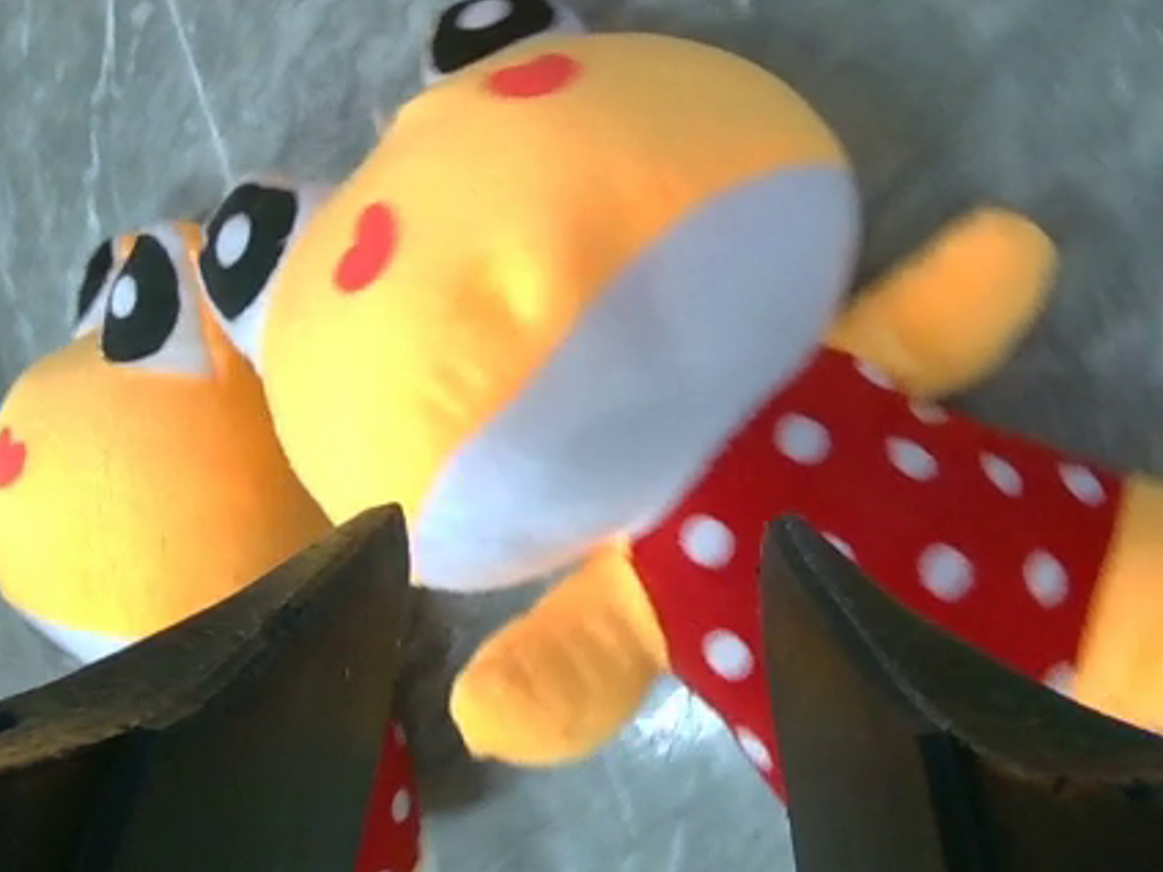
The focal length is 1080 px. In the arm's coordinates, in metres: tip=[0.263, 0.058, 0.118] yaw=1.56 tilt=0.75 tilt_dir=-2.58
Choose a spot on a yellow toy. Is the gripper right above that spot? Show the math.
Yellow toy: pixel (580, 330)
Where the gripper would land: (687, 464)
Gap right in the image ≈ -0.013 m
Gap up in the image ≈ 0.024 m
Image right, in the arm's axes = (cos(yaw), sin(yaw)) = (cos(1.56), sin(1.56)) = (0.011, 1.000)
Image up, in the arm's axes = (-sin(yaw), cos(yaw)) = (-1.000, 0.011)
Move = gap right × image right + gap up × image up = -0.013 × (0.011, 1.000) + 0.024 × (-1.000, 0.011) = (-0.024, -0.013) m
Goal = tip + move = (0.263, 0.058) + (-0.024, -0.013) = (0.239, 0.045) m
Distance to move = √((-0.024)² + (-0.013)²) = 0.027 m
Lined up (within 0.02 m)? 0.027 ≥ 0.02, so no
